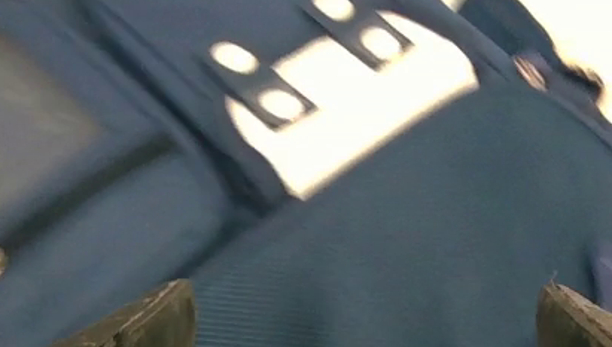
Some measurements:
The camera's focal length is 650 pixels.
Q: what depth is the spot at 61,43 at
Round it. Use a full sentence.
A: The camera is separated from the spot at 61,43 by 29 cm.
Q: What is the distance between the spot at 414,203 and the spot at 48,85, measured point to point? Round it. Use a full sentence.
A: In the real scene, the spot at 414,203 and the spot at 48,85 are separated by 16 cm, point to point.
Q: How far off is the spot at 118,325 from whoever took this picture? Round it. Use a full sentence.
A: Measured from the camera, the spot at 118,325 is 11 cm away.
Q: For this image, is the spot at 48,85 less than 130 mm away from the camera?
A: No.
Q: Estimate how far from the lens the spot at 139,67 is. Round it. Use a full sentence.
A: The z-distance from the camera to the spot at 139,67 is 29 cm.
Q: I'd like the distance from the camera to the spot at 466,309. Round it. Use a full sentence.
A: The distance from the camera to the spot at 466,309 is 23 cm.
